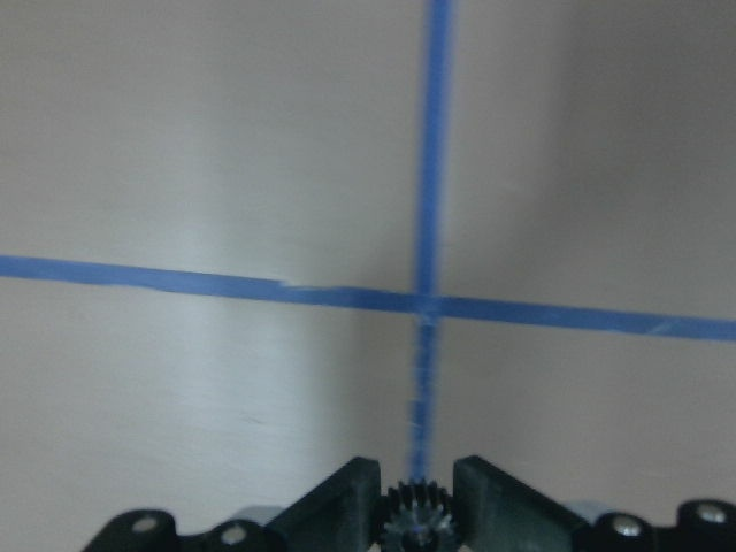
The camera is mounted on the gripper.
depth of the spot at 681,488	25.7 centimeters.
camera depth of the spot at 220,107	22.4 centimeters.
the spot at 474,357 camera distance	24.6 centimeters.
